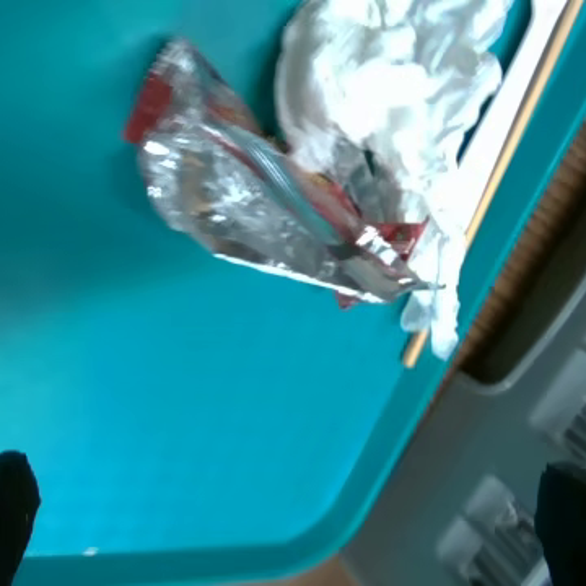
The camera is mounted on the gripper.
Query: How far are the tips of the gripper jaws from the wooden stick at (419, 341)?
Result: Around 200 millimeters to the wooden stick at (419, 341).
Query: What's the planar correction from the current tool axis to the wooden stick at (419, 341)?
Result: It's 69 millimeters right and 74 millimeters down.
